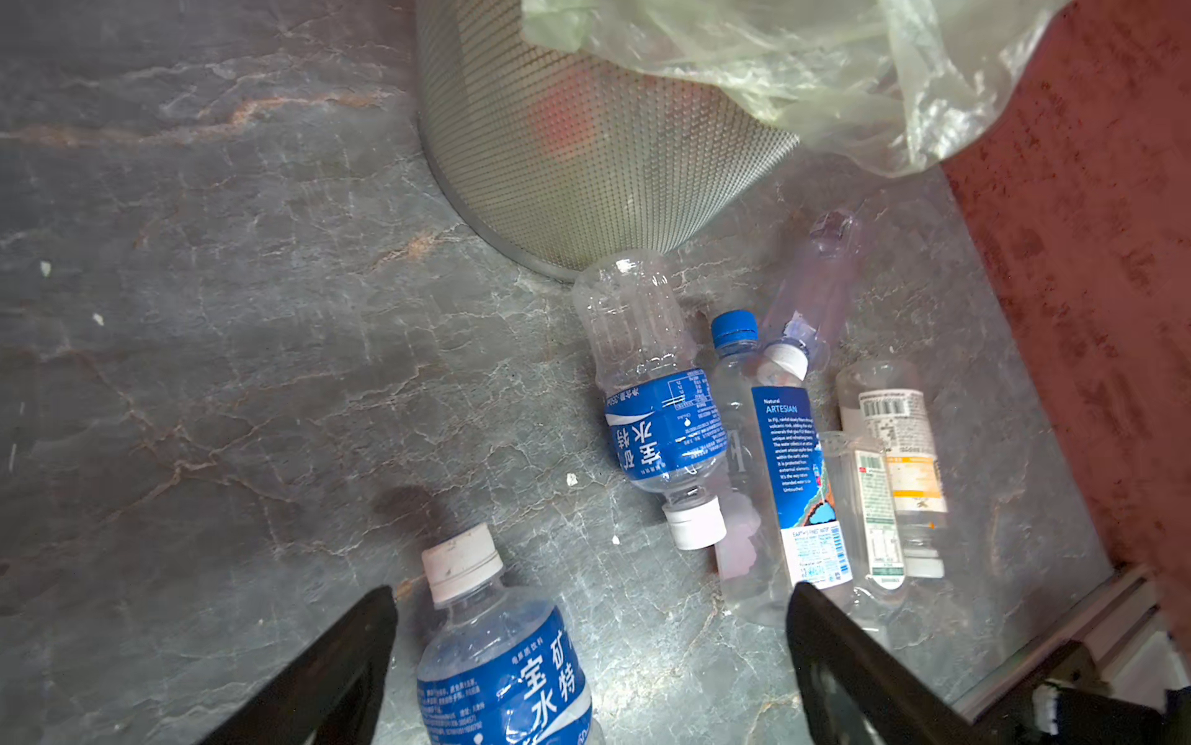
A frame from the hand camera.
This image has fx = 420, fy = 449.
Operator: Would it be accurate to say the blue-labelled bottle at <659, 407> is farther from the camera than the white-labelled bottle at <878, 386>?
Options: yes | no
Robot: no
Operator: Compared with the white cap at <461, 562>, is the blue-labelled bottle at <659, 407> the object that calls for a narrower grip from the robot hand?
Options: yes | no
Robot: no
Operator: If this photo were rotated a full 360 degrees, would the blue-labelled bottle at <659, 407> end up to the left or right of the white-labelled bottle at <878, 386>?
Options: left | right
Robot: left
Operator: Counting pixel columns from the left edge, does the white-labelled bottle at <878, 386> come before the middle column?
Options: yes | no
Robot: no
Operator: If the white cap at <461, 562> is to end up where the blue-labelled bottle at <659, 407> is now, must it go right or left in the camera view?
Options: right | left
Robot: right
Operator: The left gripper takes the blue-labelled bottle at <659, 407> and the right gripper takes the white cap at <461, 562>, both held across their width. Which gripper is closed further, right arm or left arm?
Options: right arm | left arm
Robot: right arm
